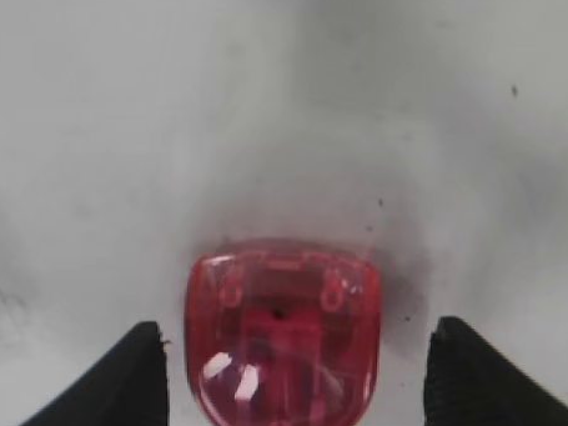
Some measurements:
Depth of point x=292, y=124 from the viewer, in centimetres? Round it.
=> 11
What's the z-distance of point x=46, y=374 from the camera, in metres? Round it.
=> 0.14
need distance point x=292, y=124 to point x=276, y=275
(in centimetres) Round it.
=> 3
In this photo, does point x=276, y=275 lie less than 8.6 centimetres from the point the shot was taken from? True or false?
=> false
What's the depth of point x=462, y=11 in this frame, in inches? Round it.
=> 4
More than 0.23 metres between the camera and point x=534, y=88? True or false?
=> false
